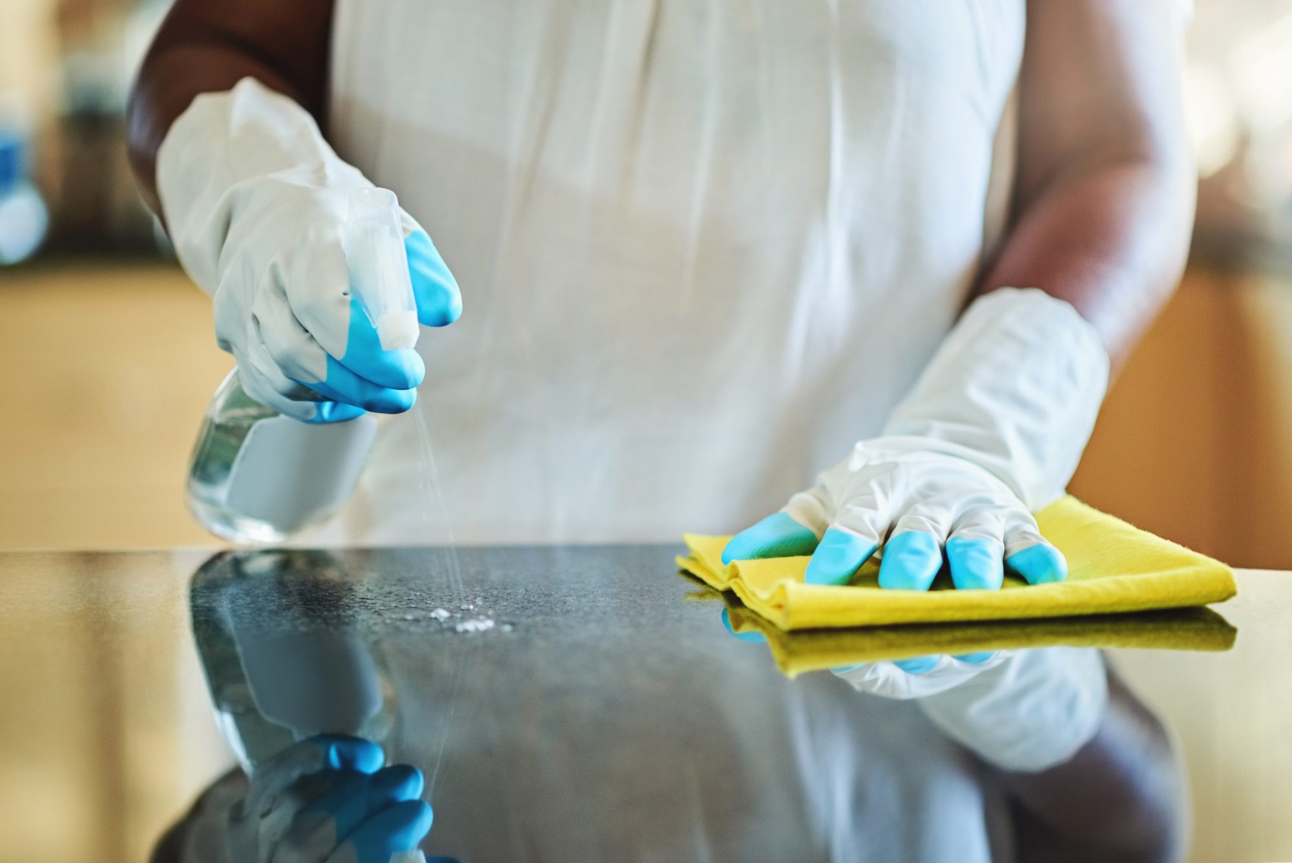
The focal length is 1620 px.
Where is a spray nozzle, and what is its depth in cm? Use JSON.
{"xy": [381, 266], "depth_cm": 65.8}
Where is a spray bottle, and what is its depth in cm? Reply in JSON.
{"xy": [284, 450], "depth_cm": 80.2}
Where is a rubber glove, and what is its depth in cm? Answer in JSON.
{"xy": [957, 459], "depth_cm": 79.7}
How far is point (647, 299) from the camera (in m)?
0.92
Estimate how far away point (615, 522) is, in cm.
93.5
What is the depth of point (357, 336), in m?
0.67
